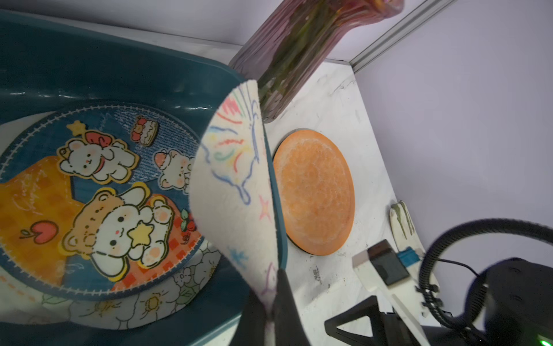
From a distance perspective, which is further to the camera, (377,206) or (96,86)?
(377,206)

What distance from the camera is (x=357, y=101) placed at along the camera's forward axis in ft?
1.686

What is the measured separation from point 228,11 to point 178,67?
0.150 m

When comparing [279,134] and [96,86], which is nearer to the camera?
[96,86]

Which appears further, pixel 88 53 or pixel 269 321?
pixel 88 53

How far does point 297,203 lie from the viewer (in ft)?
1.059

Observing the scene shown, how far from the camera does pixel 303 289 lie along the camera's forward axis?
298 mm

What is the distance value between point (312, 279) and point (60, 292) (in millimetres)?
289

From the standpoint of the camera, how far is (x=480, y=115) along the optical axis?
16.64 inches

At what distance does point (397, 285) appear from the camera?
19.3 centimetres

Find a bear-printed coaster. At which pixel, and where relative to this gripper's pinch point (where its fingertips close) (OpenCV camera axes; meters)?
(98, 198), offset (-0.158, -0.027, 0.080)

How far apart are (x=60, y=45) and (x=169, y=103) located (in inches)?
3.71

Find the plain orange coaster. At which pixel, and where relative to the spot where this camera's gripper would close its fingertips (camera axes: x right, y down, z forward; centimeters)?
(314,192), offset (7.5, -1.4, 25.5)

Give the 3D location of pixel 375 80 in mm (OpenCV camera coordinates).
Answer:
(290, -241, 552)

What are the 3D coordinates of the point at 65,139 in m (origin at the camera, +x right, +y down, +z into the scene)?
(-0.187, -0.027, 0.174)

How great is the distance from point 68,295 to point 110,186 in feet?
0.279

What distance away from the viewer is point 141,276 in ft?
0.588

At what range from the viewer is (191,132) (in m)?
0.243

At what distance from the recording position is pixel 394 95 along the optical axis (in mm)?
526
